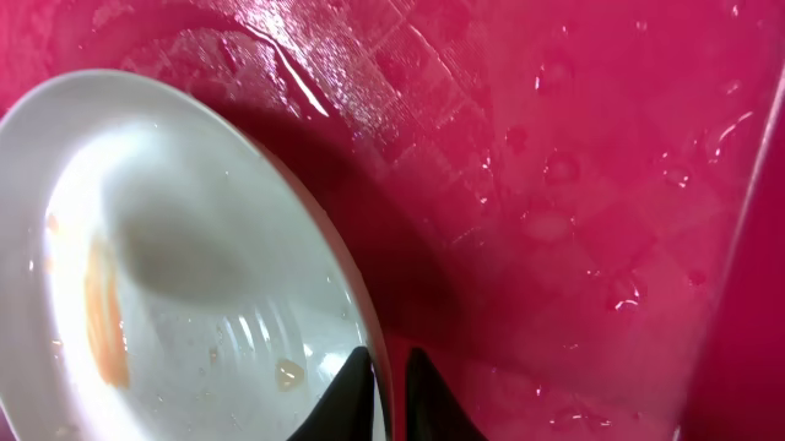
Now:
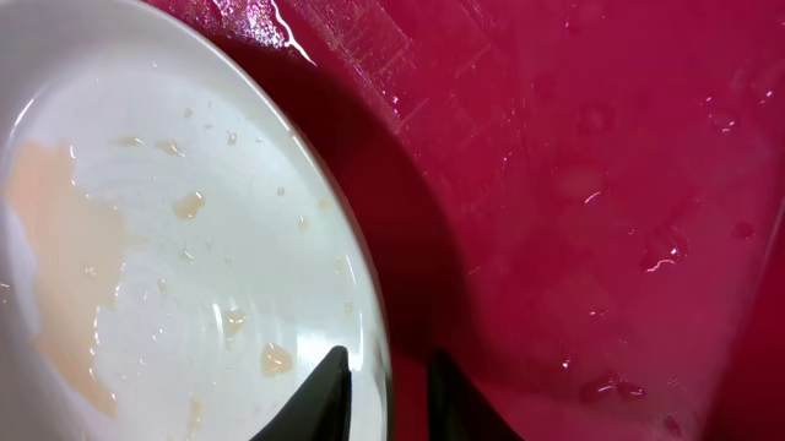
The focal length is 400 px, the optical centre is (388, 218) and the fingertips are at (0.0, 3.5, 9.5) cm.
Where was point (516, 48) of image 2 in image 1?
[492, 104]
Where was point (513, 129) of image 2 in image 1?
[488, 176]
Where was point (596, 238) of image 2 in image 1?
[565, 276]
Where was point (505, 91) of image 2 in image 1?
[481, 141]
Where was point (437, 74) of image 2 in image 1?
[420, 123]
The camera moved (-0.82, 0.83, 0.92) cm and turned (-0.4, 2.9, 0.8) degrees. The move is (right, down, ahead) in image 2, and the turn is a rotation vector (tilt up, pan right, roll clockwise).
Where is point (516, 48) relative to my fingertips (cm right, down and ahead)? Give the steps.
Match in image 1: (492, 104)
Lens distortion: small
Corrected for the turn = (492, 104) rotated by (0.4, -2.9, -0.8) degrees = (469, 101)
Disparity in y = 101 - 48 = 53 px
Pixels from centre = 101 - 218 = -117 px
Depth = (focal length · move down - pixels from centre · move ahead) / disparity = (400 · 0.83 - (-117) · 0.92) / 53 = (332 - (-107.64)) / 53 = 439.64 / 53 = 8.3 cm
Right of the camera = (x - centre x) · depth / focal length = (516 - 388) · 8.3 / 400 = 2.7 cm
Down from the camera = (y - centre y) · depth / focal length = (48 - 218) · 8.3 / 400 = -3.5 cm
Offset = (right, down, depth) - fingertips = (2.7, -3.5, 8.3) - (0.0, 3.5, 9.5) = (2.7, -7.0, -1.2) cm
Between the fingers? no
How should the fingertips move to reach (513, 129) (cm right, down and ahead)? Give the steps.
Match in image 1: (488, 176)
Lens distortion: small
Corrected for the turn = (488, 176) rotated by (0.4, -2.9, -0.8) degrees = (466, 172)
Disparity in x = 466 - 513 = -47 px
Pixels from centre = 466 - 388 = 78 px
Depth = (focal length · move right - pixels from centre · move ahead) / disparity = (400 · (-0.82) - 78 · 0.92) / (-47) = (-328 - 71.76) / (-47) = -399.76 / (-47) = 8.5 cm
Right of the camera = (x - centre x) · depth / focal length = (513 - 388) · 8.5 / 400 = 2.7 cm
Down from the camera = (y - centre y) · depth / focal length = (129 - 218) · 8.5 / 400 = -1.9 cm
Offset = (right, down, depth) - fingertips = (2.7, -1.9, 8.5) - (0.0, 3.5, 9.5) = (2.7, -5.4, -1.0) cm
Between the fingers? no
